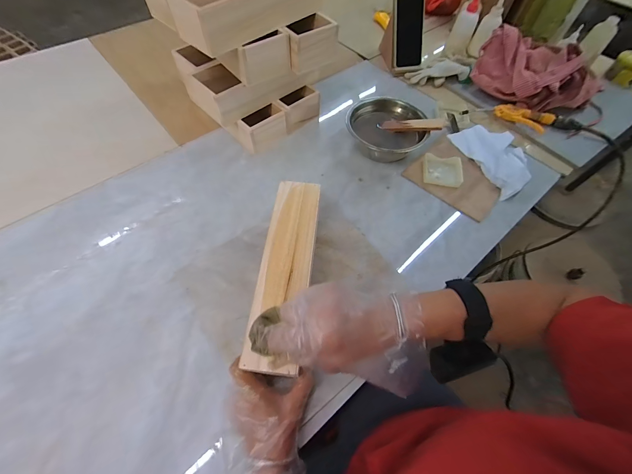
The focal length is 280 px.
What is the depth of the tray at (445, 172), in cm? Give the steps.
Edges: (422, 171), (463, 171)
Real span ≈ 8.5 cm
Span in pixels = 463 − 422 = 41 px
Depth = focal length × real span ÷ span in pixels = 280 × 8.5 ÷ 41 = 58.0 cm
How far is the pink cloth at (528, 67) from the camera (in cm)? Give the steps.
Edges: (479, 54), (601, 88)
Real span ≈ 31.9 cm
Span in pixels = √((601 − 479)² + (88 − 54)²) = 127 px
Depth = focal length × real span ÷ span in pixels = 280 × 31.9 ÷ 127 = 70.3 cm
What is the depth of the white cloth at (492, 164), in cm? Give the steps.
Edges: (466, 128), (519, 191)
Real span ≈ 17.9 cm
Span in pixels = √((519 − 466)² + (191 − 128)²) = 82 px
Depth = focal length × real span ÷ span in pixels = 280 × 17.9 ÷ 82 = 61.1 cm
